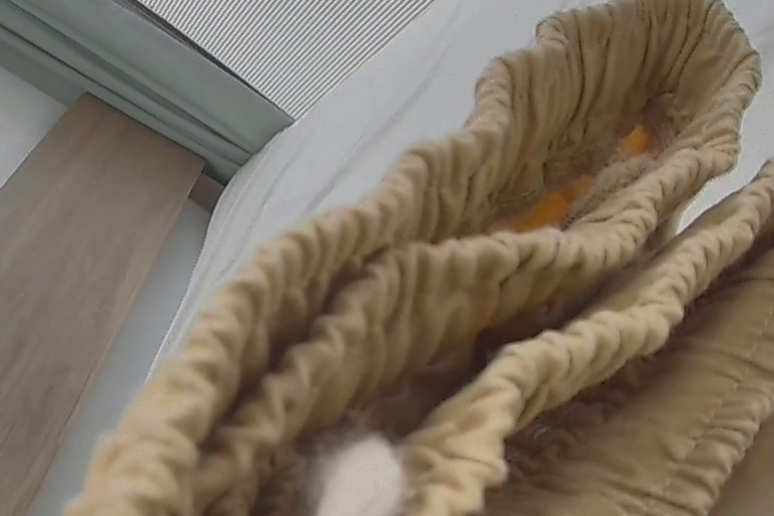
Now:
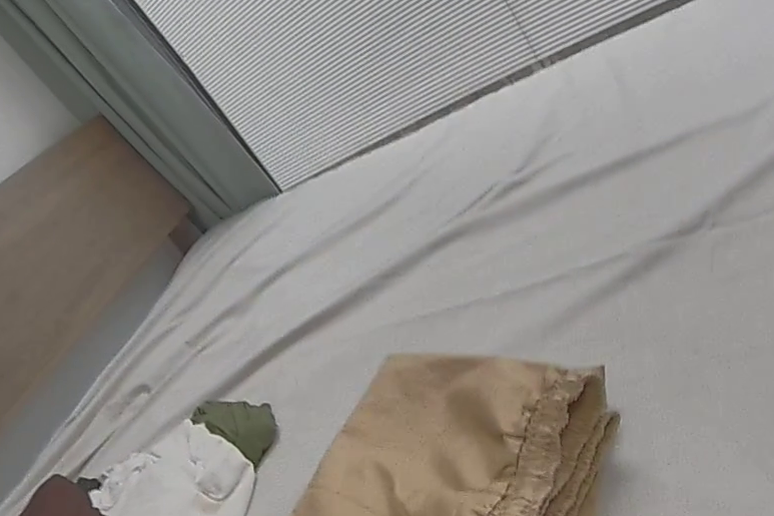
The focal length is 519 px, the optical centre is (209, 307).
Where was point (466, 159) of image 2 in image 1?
[492, 21]
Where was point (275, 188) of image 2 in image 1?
[288, 119]
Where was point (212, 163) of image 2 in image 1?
[217, 110]
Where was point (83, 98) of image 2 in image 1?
[65, 82]
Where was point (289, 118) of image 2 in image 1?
[285, 42]
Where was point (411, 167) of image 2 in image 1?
[432, 50]
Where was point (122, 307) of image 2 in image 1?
[162, 284]
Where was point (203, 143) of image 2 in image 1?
[202, 92]
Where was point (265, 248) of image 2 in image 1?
[297, 180]
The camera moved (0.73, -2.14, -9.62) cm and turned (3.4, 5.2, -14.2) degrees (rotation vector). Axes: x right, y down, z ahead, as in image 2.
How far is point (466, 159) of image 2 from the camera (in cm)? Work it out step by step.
Match in image 1: (492, 21)
Lens distortion: too large to triangulate
Depth ≈ 78.1 cm
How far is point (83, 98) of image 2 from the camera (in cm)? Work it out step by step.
Match in image 1: (65, 82)
Lens distortion: too large to triangulate
Depth ≈ 139.9 cm
